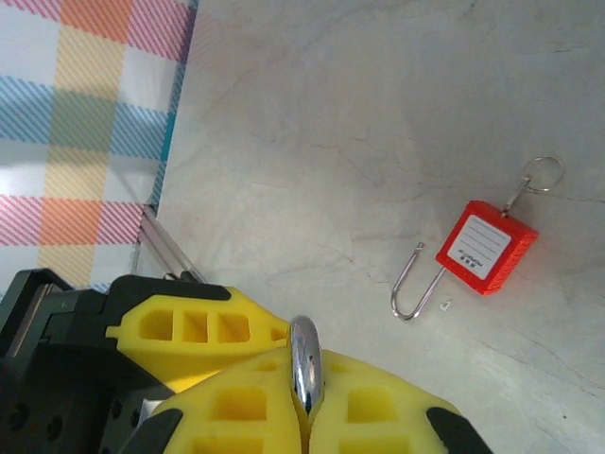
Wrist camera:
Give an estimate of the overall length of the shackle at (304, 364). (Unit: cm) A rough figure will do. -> 2cm.
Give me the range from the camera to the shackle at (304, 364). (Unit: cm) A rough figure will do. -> 7cm.
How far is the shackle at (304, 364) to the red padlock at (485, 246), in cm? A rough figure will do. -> 18cm.
